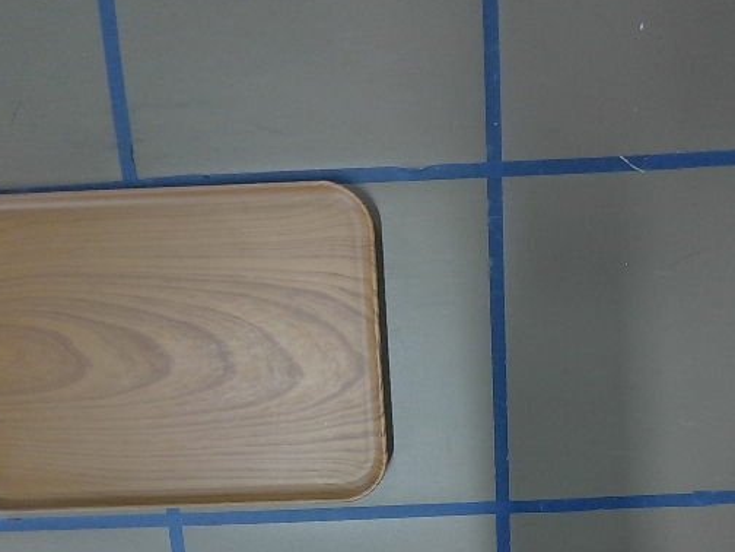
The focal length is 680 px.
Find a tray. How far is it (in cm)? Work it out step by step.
Location: (178, 339)
Edge pixels: (173, 189), (184, 503)
Apparent size = √((184 − 173)² + (503 − 189)²) = 314 px
Physical size ≈ 22.4 cm
Distance from the camera = focal length × physical size ÷ apparent size = 680 × 22.4 ÷ 314 = 48.5 cm
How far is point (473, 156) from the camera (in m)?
0.447
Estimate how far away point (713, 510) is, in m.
0.497
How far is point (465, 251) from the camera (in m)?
0.460
